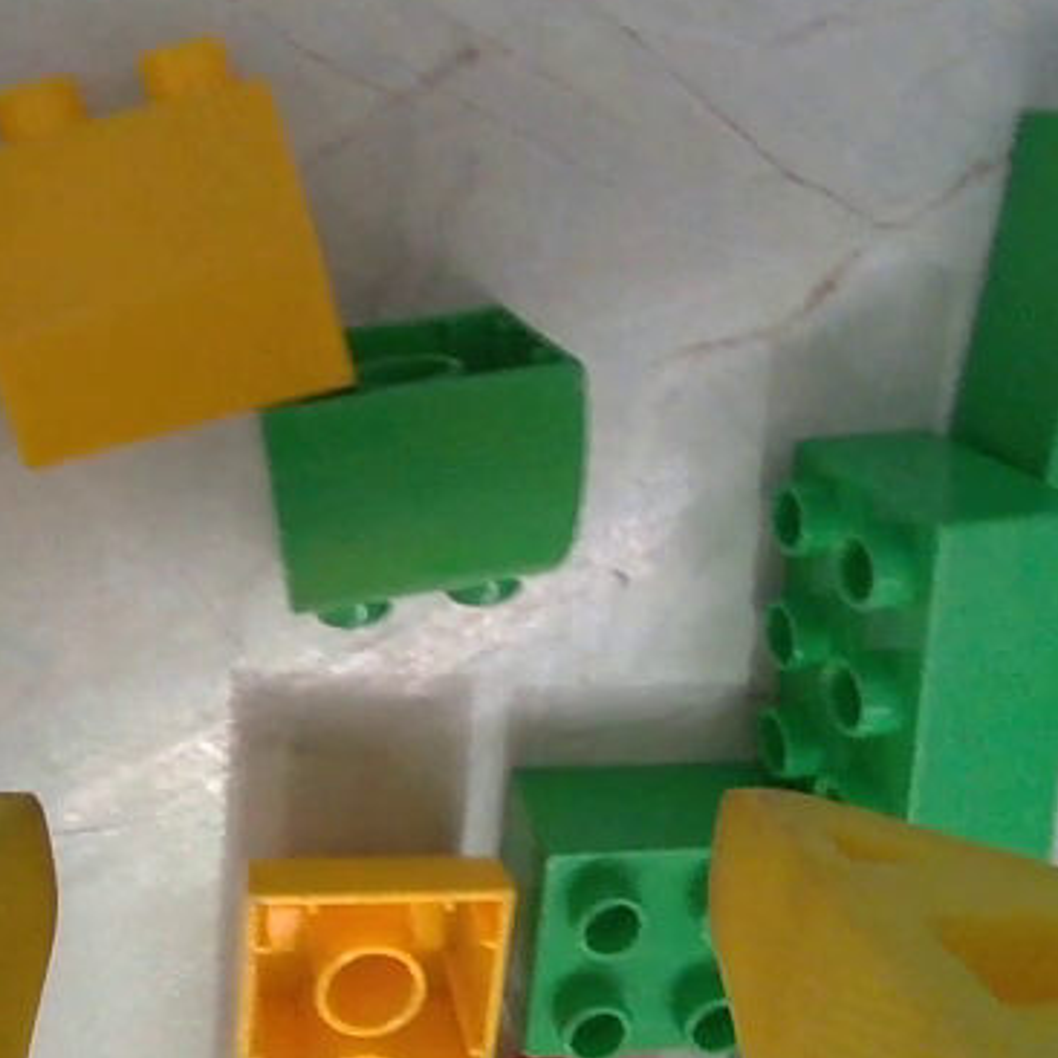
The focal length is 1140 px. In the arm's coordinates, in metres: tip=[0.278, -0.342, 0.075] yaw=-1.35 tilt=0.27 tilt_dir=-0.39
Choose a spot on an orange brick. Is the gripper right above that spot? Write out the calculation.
Orange brick: at (374, 998)
Going straight down, the gripper lands at: (309, 602)
Error right in the image ≈ 0.004 m
Error up in the image ≈ -0.045 m
Image right, in the arm's axes = (cos(yaw), sin(yaw)) = (cos(-1.35), sin(-1.35)) = (0.219, -0.976)
Image up, in the arm's axes = (-sin(yaw), cos(yaw)) = (0.976, 0.219)
Move = error right × image right + error up × image up = 0.004 × (0.219, -0.976) + (-0.045) × (0.976, 0.219) = (-0.043, -0.014) m
Target = tip + move = (0.278, -0.342) + (-0.043, -0.014) = (0.235, -0.356) m
Length of the move = √((-0.043)² + (-0.014)²) = 0.045 m
Lined up (within 0.02 m)? 0.045 ≥ 0.02, so no
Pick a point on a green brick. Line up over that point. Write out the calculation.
Green brick: at (620, 923)
Going straight down, the gripper lands at: (309, 602)
Error right in the image ≈ 0.036 m
Error up in the image ≈ -0.038 m
Image right, in the arm's axes = (cos(yaw), sin(yaw)) = (cos(-1.35), sin(-1.35)) = (0.219, -0.976)
Image up, in the arm's axes = (-sin(yaw), cos(yaw)) = (0.976, 0.219)
Move = error right × image right + error up × image up = 0.036 × (0.219, -0.976) + (-0.038) × (0.976, 0.219) = (-0.029, -0.043) m
Target = tip + move = (0.278, -0.342) + (-0.029, -0.043) = (0.249, -0.385) m
Length of the move = √((-0.029)² + (-0.043)²) = 0.052 m
Already lined up (within 0.02 m)? 0.052 ≥ 0.02, so no
